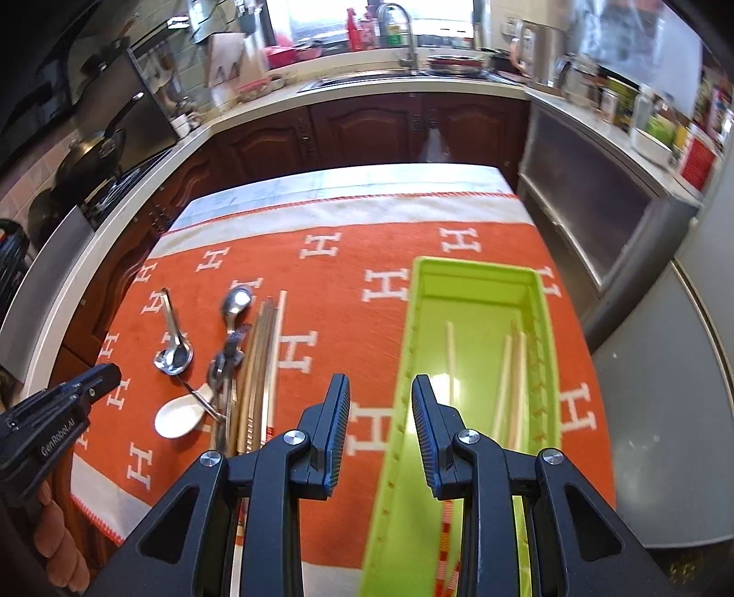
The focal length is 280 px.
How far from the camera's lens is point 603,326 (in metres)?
0.598

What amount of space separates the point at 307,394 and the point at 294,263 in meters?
0.171

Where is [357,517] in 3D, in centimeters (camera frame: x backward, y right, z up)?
(-17.3, -1.7, -15.4)

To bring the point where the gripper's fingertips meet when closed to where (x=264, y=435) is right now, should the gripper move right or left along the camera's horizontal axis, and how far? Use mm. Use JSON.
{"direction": "left", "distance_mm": 101}

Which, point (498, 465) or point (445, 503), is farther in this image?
point (445, 503)

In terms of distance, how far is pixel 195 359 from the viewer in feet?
0.869

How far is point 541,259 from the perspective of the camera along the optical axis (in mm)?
306

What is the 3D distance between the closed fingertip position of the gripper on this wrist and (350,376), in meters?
0.118

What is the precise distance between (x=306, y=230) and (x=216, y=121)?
0.797 metres

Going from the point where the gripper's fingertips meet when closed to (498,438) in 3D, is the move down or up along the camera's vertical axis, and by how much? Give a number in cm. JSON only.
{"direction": "down", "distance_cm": 6.1}

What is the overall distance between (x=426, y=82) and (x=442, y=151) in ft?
0.832

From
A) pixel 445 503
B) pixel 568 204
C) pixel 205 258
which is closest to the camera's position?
pixel 445 503

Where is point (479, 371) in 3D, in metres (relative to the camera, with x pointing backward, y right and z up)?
(-0.232, 0.086, -0.049)

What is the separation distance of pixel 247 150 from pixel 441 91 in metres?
0.685

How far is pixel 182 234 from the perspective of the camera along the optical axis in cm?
42.0

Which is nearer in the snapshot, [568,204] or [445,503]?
[445,503]

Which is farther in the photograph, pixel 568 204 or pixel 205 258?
pixel 568 204

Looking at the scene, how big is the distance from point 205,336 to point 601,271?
2.635ft

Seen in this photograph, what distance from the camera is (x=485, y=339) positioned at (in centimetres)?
24.9

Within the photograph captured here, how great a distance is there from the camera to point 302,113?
708mm

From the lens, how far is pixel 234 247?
0.369m

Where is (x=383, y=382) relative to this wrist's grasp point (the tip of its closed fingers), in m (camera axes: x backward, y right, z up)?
(-0.109, 0.002, -0.021)

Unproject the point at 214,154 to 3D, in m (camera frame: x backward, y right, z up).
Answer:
(-0.737, -0.579, 0.559)

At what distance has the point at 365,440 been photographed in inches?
8.26

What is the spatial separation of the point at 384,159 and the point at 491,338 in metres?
0.852

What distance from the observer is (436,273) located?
0.260 metres

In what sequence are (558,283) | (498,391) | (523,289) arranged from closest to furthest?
(498,391)
(523,289)
(558,283)
